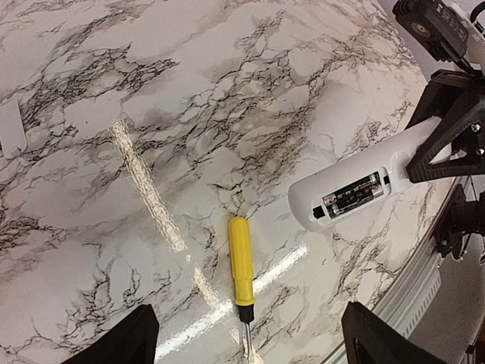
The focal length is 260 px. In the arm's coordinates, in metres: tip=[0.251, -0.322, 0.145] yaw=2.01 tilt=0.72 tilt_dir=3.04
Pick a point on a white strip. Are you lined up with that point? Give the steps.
White strip: at (194, 330)
Spot straight below the gripper: (188, 273)
Gap right in the picture ≈ 0.004 m
Gap up in the picture ≈ -0.056 m
Picture right, in the arm's axes = (cos(yaw), sin(yaw)) = (cos(2.01), sin(2.01)) = (-0.425, 0.905)
Picture up, in the arm's axes = (-sin(yaw), cos(yaw)) = (-0.905, -0.425)
Move = gap right * picture right + gap up * picture up = 0.004 * (-0.425, 0.905) + (-0.056) * (-0.905, -0.425) = (0.049, 0.027) m
Target = tip + move = (0.251, -0.322) + (0.049, 0.027) = (0.300, -0.295) m
Distance to move = sqrt(0.049^2 + 0.027^2) = 0.056 m
Lined up (within 0.02 m)? 0.056 >= 0.02, so no
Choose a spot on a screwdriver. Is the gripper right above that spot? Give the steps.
Screwdriver: at (239, 240)
Spot straight below the gripper: (188, 273)
Gap right in the picture ≈ 0.044 m
Gap up in the picture ≈ 0.029 m
Picture right, in the arm's axes = (cos(yaw), sin(yaw)) = (cos(2.01), sin(2.01)) = (-0.425, 0.905)
Picture up, in the arm's axes = (-sin(yaw), cos(yaw)) = (-0.905, -0.425)
Move = gap right * picture right + gap up * picture up = 0.044 * (-0.425, 0.905) + 0.029 * (-0.905, -0.425) = (-0.045, 0.027) m
Target = tip + move = (0.251, -0.322) + (-0.045, 0.027) = (0.206, -0.295) m
Distance to move = sqrt((-0.045)^2 + 0.027^2) = 0.052 m
Lined up (within 0.02 m)? 0.052 >= 0.02, so no
